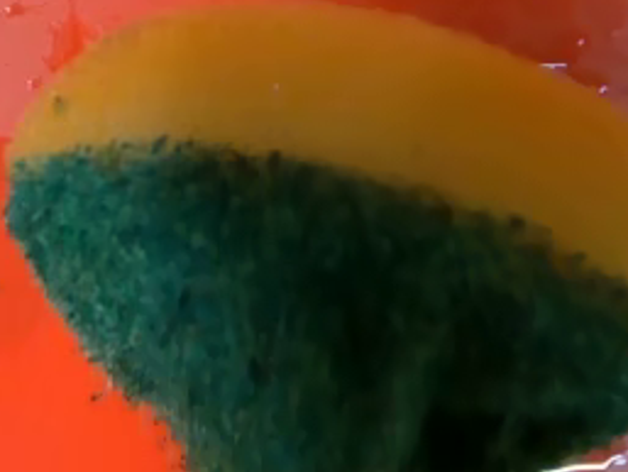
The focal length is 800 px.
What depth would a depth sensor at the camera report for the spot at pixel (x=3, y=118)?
14.4 centimeters
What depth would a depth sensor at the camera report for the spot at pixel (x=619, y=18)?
16.4 centimeters
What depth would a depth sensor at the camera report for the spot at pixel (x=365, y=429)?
5.2 centimeters
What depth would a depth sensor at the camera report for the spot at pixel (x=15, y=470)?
17.1 centimeters
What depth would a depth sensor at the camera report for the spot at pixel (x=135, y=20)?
14.3 centimeters
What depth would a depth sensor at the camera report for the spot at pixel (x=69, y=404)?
16.8 centimeters
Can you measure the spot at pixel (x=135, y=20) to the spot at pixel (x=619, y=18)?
9.9 centimeters
